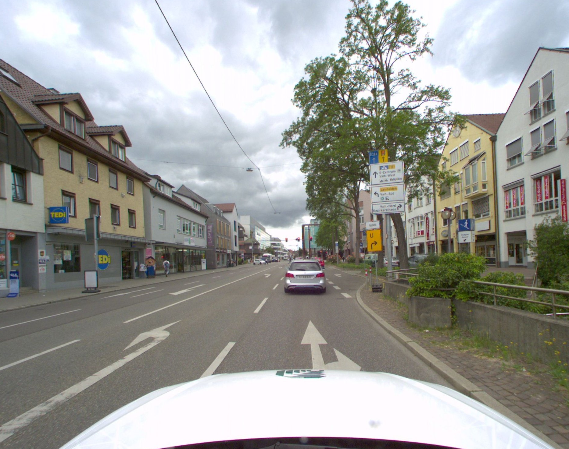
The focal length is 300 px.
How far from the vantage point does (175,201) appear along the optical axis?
33192 millimetres

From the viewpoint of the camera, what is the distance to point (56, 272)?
17.2 metres

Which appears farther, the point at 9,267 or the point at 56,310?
the point at 9,267

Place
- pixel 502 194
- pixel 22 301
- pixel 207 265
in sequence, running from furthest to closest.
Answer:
1. pixel 207 265
2. pixel 502 194
3. pixel 22 301

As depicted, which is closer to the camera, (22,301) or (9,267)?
(22,301)

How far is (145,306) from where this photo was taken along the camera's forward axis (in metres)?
9.70

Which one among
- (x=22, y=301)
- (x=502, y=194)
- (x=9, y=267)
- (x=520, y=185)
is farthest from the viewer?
(x=502, y=194)

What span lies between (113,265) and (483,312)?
23681mm

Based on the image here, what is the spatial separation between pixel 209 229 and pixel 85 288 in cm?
2698

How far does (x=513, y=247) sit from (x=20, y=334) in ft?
122

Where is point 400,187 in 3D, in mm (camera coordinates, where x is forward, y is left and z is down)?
(13463, -5286, -1594)

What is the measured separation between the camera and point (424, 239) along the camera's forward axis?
40821 mm

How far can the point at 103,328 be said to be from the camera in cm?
653

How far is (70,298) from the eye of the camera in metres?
13.3

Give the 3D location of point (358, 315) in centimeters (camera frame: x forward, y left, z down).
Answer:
(754, -197, 239)

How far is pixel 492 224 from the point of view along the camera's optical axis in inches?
1050

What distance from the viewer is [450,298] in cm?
578

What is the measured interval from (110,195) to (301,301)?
18.9 m

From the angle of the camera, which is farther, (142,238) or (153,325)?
(142,238)

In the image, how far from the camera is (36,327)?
275 inches

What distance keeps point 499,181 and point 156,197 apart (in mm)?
31626

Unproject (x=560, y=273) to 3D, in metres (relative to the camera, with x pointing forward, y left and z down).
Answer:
(13.35, -13.14, 2.33)

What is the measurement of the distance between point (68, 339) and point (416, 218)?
43.7m
